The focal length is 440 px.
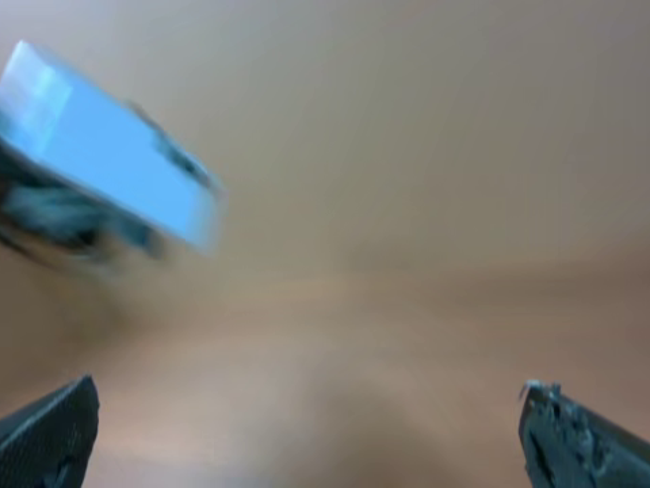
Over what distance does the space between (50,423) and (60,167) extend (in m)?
0.232

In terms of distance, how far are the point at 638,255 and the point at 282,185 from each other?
487mm

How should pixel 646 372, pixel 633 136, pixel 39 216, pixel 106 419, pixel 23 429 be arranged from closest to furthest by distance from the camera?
1. pixel 23 429
2. pixel 39 216
3. pixel 646 372
4. pixel 633 136
5. pixel 106 419

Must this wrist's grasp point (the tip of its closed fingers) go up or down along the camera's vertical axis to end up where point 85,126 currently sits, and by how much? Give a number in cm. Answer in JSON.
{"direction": "up", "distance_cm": 10.9}

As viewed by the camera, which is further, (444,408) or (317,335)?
(317,335)

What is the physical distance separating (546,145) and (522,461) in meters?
0.378

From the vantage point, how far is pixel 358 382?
0.466m

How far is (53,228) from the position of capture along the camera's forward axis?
1.034ft

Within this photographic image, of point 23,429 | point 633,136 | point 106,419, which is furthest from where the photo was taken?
point 106,419

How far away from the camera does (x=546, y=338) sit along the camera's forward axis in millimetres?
425

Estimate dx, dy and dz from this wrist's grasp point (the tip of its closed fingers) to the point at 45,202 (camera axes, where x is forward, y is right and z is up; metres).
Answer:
(0.216, -0.200, 0.065)

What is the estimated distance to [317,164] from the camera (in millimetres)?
675

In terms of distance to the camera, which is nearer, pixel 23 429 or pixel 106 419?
pixel 23 429

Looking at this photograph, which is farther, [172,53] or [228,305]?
[228,305]

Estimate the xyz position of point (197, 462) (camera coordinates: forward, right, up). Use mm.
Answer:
(439, -130, -221)

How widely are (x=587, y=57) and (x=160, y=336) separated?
76.8 centimetres

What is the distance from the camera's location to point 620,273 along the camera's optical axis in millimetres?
479

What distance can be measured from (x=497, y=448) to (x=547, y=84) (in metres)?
0.403

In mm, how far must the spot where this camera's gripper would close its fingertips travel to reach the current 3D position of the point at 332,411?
368

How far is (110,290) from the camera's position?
3.443 ft

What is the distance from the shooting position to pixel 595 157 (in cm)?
52.6

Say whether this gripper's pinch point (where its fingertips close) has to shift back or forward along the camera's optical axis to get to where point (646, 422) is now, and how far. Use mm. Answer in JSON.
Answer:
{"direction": "forward", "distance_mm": 215}

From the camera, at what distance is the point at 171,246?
893mm

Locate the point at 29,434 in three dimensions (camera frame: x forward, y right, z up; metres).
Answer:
(0.070, -0.049, -0.031)

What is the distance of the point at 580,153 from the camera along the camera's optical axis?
53.1 cm

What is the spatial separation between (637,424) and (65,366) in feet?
2.974

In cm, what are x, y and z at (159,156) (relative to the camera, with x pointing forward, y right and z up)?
(32.4, -12.4, 6.5)
